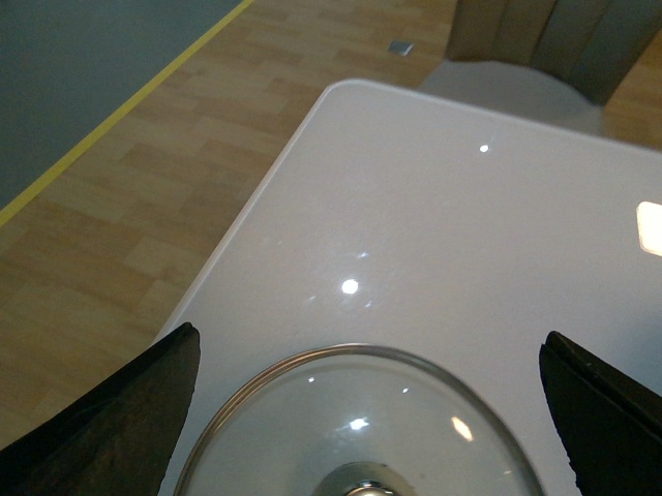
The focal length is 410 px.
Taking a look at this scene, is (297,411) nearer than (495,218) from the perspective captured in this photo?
Yes

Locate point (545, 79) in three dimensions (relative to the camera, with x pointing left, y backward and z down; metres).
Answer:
(-0.585, -1.114, -0.477)

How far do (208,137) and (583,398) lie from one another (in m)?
1.618

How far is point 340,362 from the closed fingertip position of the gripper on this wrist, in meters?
0.225

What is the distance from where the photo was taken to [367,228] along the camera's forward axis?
1.343 ft

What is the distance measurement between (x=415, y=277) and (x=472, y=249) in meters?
0.070

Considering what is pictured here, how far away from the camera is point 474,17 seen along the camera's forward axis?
42.17 inches

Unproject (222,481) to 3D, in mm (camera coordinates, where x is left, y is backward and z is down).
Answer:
(70, -266, 147)

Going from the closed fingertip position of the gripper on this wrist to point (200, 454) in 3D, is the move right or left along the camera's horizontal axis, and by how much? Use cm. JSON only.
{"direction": "left", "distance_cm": 9.4}

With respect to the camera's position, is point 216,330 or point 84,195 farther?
point 84,195

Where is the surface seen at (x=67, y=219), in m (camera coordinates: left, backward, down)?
(0.818, -1.274, -0.108)

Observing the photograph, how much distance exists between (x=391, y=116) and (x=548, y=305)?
29.6 cm

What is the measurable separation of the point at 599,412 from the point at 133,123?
1.784 m

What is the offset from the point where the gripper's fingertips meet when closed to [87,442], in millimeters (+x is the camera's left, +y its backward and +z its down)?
(46, 40, 7)

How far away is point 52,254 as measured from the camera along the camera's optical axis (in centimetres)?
119.1

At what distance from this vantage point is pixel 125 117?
1598mm

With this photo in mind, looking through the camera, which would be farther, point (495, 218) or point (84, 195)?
point (84, 195)

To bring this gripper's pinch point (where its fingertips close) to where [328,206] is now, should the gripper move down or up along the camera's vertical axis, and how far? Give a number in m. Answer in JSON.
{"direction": "up", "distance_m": 0.071}

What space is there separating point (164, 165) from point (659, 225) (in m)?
1.400

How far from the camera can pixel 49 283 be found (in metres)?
1.134

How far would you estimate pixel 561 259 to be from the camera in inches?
15.70

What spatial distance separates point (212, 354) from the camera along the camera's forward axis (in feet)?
1.048

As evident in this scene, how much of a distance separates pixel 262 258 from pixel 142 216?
1.066 meters

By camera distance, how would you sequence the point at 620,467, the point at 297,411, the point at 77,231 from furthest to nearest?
1. the point at 77,231
2. the point at 297,411
3. the point at 620,467

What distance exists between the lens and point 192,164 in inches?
57.24

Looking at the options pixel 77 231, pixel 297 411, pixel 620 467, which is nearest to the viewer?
pixel 620 467

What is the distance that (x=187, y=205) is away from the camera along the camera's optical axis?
1337 mm
